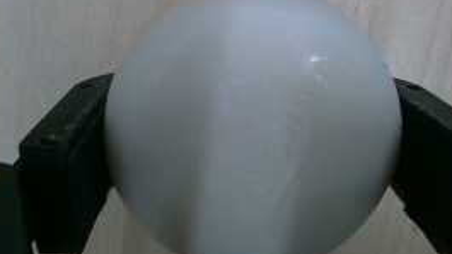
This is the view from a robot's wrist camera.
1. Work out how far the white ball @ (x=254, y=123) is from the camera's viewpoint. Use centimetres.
7.2 centimetres
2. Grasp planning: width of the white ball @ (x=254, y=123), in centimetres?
6.1 centimetres
